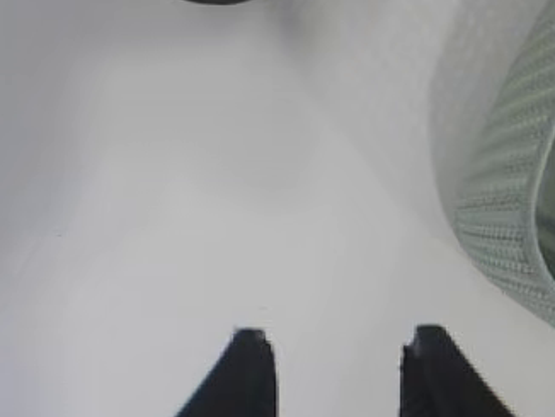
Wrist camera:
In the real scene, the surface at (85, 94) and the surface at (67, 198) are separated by 4.0 cm, point to point.
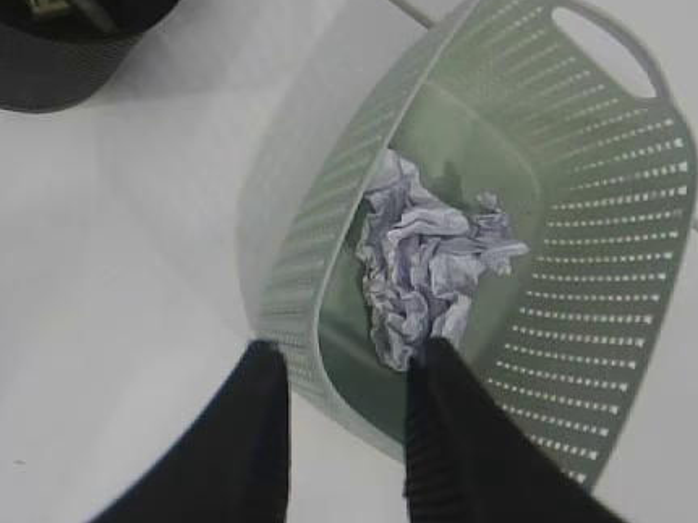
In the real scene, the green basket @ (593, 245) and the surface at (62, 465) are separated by 27.1 cm, point to point.
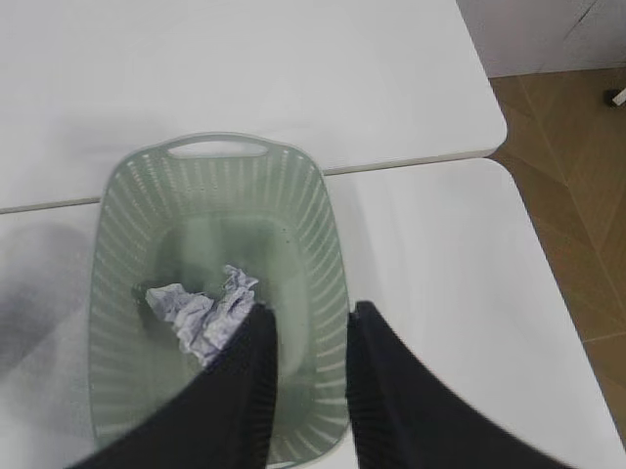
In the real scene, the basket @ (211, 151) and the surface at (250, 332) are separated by 26.6 cm, point to point.
